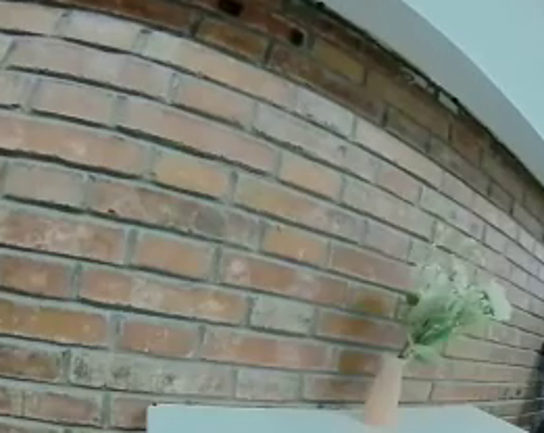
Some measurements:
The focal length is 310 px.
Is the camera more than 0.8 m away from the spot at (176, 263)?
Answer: No.
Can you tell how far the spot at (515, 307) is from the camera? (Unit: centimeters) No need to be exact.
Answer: 74 cm.
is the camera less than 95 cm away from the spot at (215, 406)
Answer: Yes.
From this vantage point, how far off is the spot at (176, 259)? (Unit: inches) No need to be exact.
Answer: 17 in.
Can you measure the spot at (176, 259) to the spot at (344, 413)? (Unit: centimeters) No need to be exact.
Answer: 39 cm.
